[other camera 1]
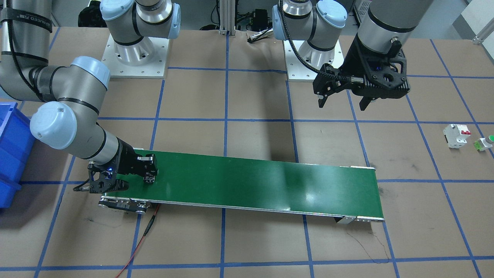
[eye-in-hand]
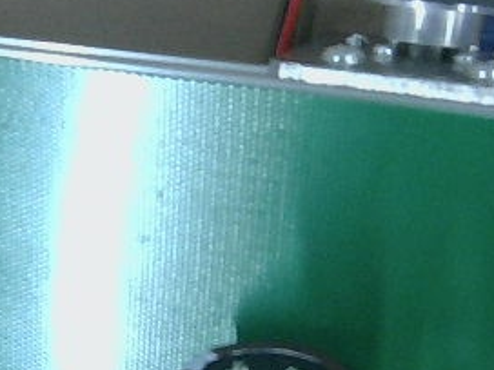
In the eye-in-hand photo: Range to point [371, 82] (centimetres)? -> 14.4 cm
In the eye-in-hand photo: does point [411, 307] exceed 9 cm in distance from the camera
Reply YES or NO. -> YES
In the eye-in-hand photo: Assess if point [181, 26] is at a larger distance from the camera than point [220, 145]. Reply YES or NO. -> YES
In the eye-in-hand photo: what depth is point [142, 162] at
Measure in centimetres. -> 15.6 cm
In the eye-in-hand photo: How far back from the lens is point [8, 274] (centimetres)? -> 16.9 cm
